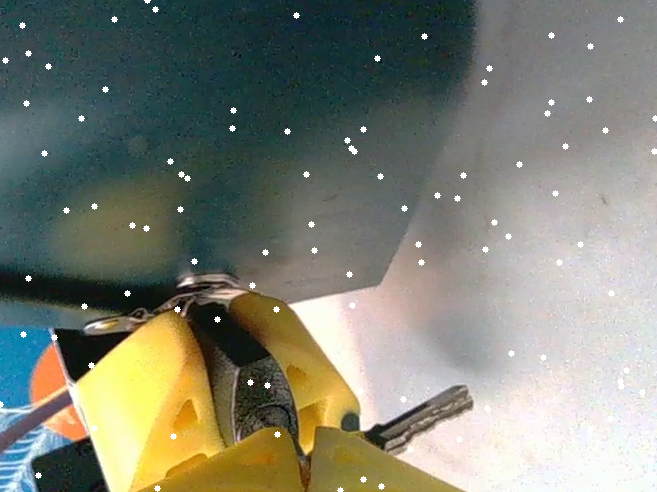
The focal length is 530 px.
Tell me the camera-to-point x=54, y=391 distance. 662 millimetres
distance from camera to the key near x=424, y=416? 137 millimetres
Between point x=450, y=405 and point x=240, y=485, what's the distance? 82 millimetres
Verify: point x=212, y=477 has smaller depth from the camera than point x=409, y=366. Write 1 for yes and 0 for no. 1
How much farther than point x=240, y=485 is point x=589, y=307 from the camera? 55 millimetres
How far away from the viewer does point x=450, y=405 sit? 139 millimetres
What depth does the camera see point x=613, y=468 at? 134 millimetres
